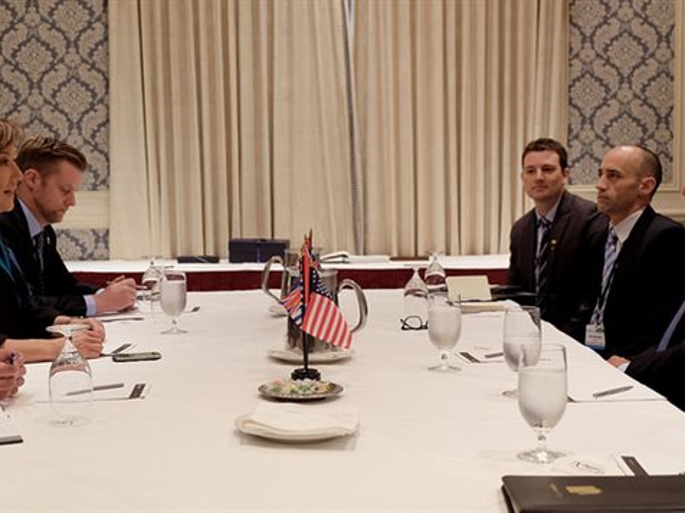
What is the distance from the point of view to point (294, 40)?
5982mm

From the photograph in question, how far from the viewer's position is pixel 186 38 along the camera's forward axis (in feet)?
19.5

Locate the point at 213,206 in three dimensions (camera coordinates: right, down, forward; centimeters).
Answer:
(-85, -33, 609)

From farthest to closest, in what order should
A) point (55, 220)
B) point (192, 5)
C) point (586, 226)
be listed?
point (192, 5), point (586, 226), point (55, 220)

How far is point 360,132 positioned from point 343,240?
0.72 metres

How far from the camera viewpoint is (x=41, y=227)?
143 inches

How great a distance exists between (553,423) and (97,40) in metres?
5.27

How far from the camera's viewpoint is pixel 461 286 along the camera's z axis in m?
3.48

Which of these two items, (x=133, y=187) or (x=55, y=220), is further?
(x=133, y=187)

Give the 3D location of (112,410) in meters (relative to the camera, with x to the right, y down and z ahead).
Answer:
(-0.45, 0.30, 1.80)

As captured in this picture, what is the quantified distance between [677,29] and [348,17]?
2116 millimetres

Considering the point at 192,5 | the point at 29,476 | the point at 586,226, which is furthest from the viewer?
the point at 192,5

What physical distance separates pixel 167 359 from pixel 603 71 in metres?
4.54

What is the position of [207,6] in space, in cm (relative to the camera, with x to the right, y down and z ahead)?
(-87, -162, 595)

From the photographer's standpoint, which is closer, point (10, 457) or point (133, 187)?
point (10, 457)

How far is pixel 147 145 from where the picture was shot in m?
6.01

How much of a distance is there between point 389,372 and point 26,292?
4.40 feet

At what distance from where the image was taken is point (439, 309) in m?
2.15

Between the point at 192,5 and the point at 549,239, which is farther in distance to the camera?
the point at 192,5

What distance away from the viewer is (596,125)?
19.9 feet

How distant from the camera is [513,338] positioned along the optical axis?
6.26ft

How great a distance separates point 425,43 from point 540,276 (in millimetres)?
2193

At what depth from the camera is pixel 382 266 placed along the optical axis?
541 centimetres
